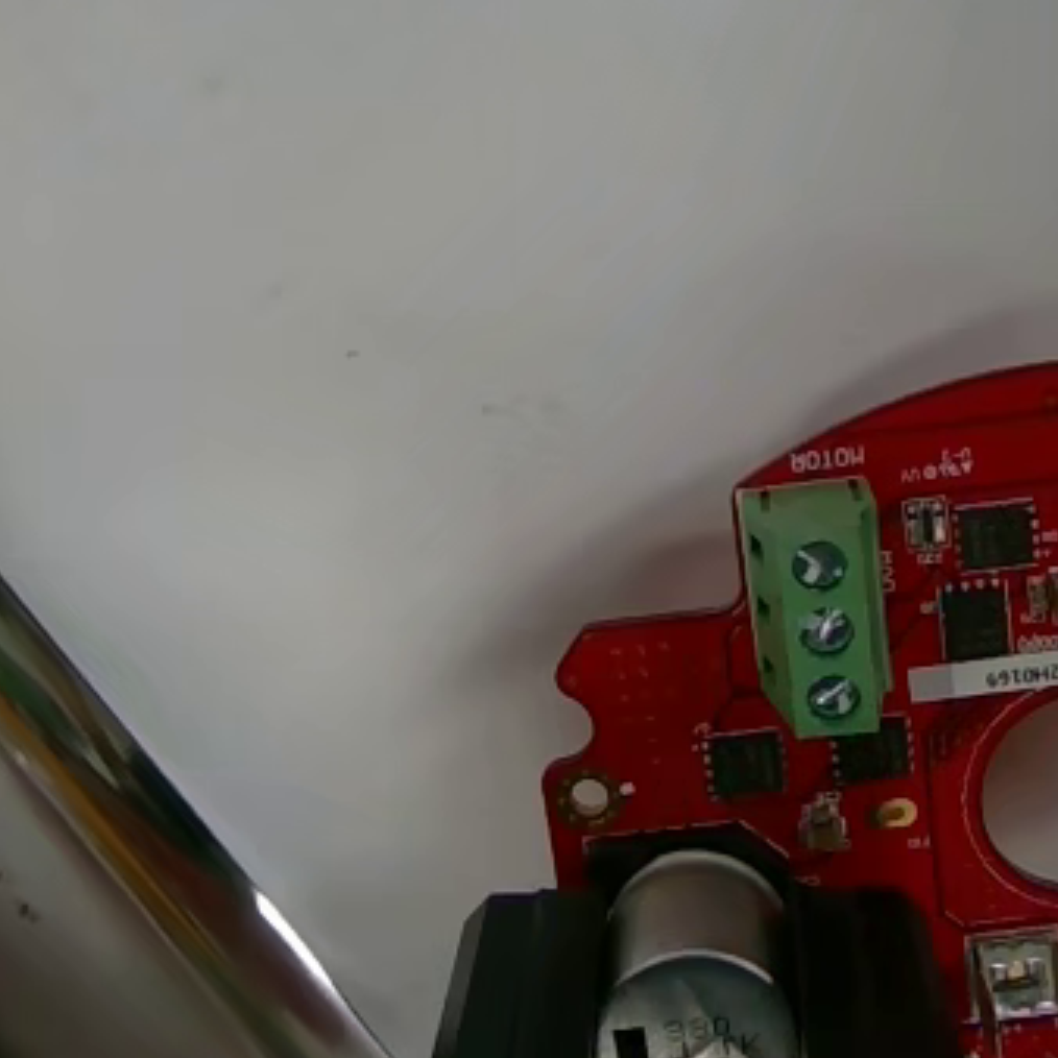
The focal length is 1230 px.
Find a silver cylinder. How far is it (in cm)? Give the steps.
Pixel: (693, 1022)
Endpoints: (605, 1000), (784, 1000)
Size in the image = 784 - 605 = 179 px
True size ≈ 1.4 cm
Distance from the camera = focal length * true size / size in the image = 1230 * 1.4 / 179 = 9.6 cm
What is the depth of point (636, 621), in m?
0.11
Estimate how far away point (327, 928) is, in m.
0.13
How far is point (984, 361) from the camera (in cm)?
11.9
